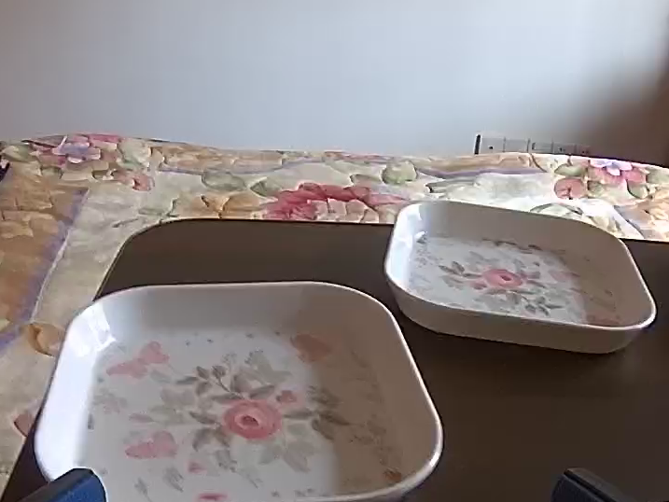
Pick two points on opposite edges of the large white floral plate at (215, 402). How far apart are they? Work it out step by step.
Actual size ≈ 14.8 cm
Edges: (42, 412), (429, 398)
Size in pixels = sqrt((429 - 42)^2 + (412 - 398)^2) = 387 px
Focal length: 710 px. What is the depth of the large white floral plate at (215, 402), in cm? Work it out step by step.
Distance from the camera = focal length * actual size / size in pixels = 710 * 14.8 / 387 = 27.2 cm
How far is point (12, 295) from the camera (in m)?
0.770
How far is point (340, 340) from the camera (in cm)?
32.5
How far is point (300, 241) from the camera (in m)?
0.436
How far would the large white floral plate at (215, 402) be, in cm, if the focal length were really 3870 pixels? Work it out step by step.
Distance from the camera = focal length * actual size / size in pixels = 3870 * 14.8 / 387 = 148.0 cm
